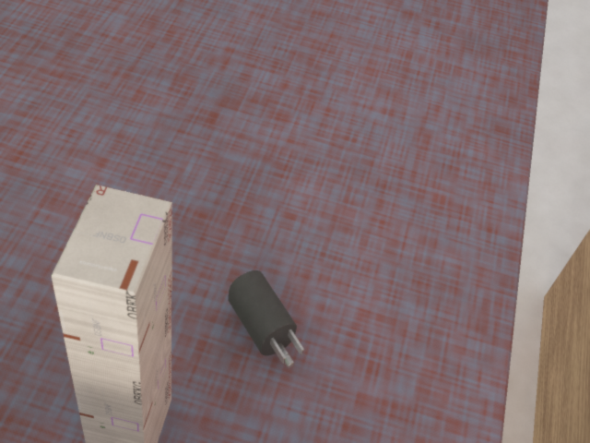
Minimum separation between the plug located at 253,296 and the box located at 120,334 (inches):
2 in
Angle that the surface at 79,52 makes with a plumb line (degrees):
90°
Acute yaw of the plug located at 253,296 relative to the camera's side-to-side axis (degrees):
59°
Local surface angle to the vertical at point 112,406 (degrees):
0°
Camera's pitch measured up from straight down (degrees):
40°
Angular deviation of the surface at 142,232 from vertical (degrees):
90°
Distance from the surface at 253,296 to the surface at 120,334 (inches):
7 in
